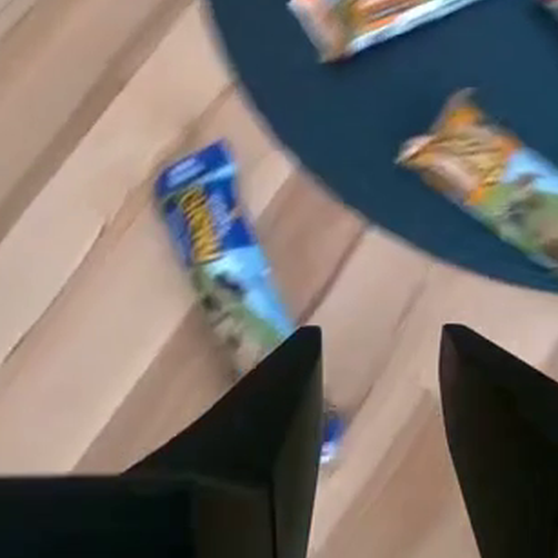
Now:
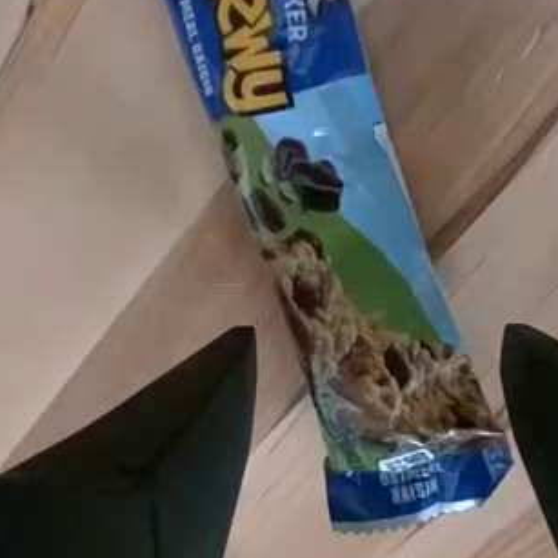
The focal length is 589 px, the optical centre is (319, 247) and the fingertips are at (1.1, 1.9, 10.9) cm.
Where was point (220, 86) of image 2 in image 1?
[189, 254]
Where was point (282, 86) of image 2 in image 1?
[218, 250]
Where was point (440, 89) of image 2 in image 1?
[289, 255]
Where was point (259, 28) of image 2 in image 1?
[206, 229]
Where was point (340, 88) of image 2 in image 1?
[244, 251]
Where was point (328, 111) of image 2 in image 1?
[238, 260]
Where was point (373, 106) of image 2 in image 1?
[257, 260]
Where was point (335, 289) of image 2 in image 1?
[245, 337]
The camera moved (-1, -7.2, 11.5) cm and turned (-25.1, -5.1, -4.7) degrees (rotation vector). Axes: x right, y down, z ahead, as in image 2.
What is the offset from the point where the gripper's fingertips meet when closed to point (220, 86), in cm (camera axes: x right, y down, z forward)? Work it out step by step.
In image 1: (189, 254)
Lens distortion: small
Corrected for the turn = (189, 254) rotated by (25.1, 5.1, 4.7) degrees = (245, -28)
Parallax in y = -28 − 86 = -114 px
Pixels from centre = -28 − 247 = -275 px
Depth = (focal length × move down − pixels from centre × move ahead) ÷ parallax = (589 × (-7.2) − (-275) × 11.5) ÷ (-114) = (-4240.8 − (-3162.5)) ÷ (-114) = -1078.3 ÷ (-114) = 9.5 cm
Right of the camera = (x − centre x) × depth ÷ focal length = (220 − 319) × 9.5 ÷ 589 = -1.6 cm
Down from the camera = (y − centre y) × depth ÷ focal length = (86 − 247) × 9.5 ÷ 589 = -2.6 cm
Offset = (right, down, depth) − fingertips = (-1.6, -2.6, 9.5) − (1.1, 1.9, 10.9) = (-2.7, -4.5, -1.4) cm
Between the fingers? no
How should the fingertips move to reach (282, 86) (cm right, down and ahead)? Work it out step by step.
In image 1: (218, 250)
Lens distortion: small
Corrected for the turn = (218, 250) rotated by (25.1, 5.1, 4.7) degrees = (276, -31)
Parallax in y = -31 − 86 = -117 px
Pixels from centre = -31 − 247 = -278 px
Depth = (focal length × move down − pixels from centre × move ahead) ÷ parallax = (589 × (-7.2) − (-278) × 11.5) ÷ (-117) = (-4240.8 − (-3197)) ÷ (-117) = -1043.8 ÷ (-117) = 8.9 cm
Right of the camera = (x − centre x) × depth ÷ focal length = (282 − 319) × 8.9 ÷ 589 = -0.6 cm
Down from the camera = (y − centre y) × depth ÷ focal length = (86 − 247) × 8.9 ÷ 589 = -2.4 cm
Offset = (right, down, depth) − fingertips = (-0.6, -2.4, 8.9) − (1.1, 1.9, 10.9) = (-1.7, -4.3, -2.0) cm
Between the fingers? no
